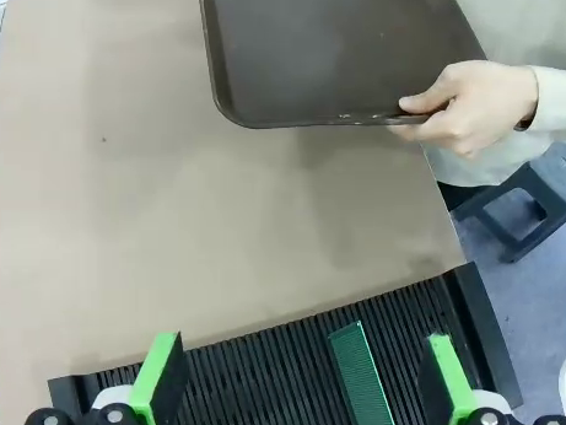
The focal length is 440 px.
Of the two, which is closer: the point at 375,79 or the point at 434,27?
the point at 375,79

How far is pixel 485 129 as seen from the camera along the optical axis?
1.126 ft

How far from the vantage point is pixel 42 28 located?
59.5cm

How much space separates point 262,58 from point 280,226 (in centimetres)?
20.4

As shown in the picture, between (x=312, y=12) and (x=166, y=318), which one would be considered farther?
(x=166, y=318)

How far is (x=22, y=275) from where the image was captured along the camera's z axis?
1.494 ft

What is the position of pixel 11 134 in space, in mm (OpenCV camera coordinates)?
(-377, -110, 522)

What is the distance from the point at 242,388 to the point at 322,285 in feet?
0.480

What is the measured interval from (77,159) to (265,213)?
0.827ft

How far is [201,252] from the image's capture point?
48.9 centimetres

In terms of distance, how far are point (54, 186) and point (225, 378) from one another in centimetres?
31.6

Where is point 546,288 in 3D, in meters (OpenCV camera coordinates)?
(0.992, 0.280, 1.425)

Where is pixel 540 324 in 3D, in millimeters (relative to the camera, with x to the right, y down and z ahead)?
(936, 405, 1366)

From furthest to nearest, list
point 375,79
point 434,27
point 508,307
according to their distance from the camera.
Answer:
point 508,307 > point 434,27 > point 375,79

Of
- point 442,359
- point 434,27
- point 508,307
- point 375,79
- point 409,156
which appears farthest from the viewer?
point 508,307

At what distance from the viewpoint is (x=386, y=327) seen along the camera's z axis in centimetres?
45.9

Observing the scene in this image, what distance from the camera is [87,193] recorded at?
0.502 m

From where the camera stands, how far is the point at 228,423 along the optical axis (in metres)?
0.404

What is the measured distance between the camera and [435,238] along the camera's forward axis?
0.525 meters

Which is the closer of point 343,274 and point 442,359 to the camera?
point 442,359

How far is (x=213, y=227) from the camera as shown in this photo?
501 millimetres

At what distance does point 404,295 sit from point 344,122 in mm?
221

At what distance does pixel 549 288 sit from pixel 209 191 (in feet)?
4.768
